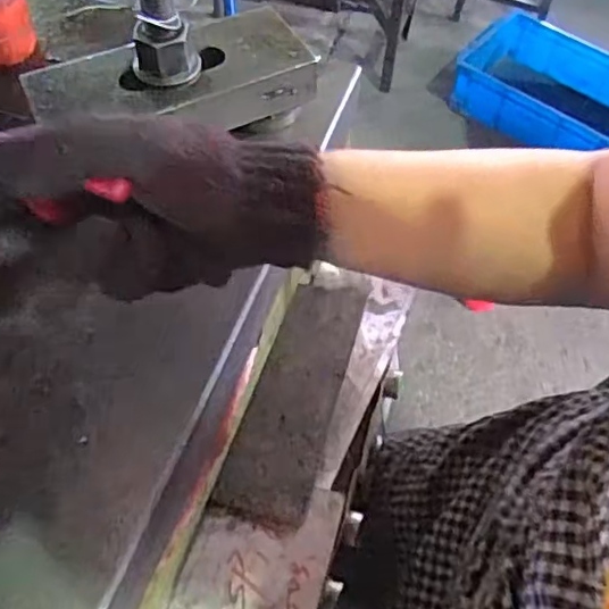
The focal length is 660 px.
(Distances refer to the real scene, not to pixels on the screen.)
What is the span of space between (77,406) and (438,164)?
0.815 ft

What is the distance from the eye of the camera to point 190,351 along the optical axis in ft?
1.42

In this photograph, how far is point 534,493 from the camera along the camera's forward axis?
1.399 feet

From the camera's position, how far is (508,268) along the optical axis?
1.129 ft

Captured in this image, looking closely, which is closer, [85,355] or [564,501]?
[564,501]

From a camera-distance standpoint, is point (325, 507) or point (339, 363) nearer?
point (325, 507)

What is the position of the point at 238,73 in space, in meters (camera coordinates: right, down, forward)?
(-0.049, -0.170, 0.461)

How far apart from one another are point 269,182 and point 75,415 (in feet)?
0.63

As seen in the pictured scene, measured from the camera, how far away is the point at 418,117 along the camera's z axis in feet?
5.98

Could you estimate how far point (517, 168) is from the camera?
350 mm

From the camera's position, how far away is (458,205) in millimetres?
338

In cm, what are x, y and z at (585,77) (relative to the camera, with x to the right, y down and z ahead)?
(87.7, -70.3, 190.5)

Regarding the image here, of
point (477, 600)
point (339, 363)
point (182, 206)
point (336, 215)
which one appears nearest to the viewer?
point (182, 206)

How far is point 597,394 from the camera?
1.779ft

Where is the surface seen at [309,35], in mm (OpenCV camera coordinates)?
(16, -882, 2025)

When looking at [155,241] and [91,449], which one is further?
[91,449]

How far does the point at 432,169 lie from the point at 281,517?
11.72 inches

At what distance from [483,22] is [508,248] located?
203.6 centimetres

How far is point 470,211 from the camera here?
0.34 m

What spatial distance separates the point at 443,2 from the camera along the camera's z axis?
7.056 feet

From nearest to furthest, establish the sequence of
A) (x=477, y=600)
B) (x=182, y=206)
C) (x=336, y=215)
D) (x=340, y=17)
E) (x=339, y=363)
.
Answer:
(x=182, y=206), (x=336, y=215), (x=477, y=600), (x=339, y=363), (x=340, y=17)

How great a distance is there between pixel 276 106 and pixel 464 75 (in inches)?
57.52

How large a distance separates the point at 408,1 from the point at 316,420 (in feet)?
5.25
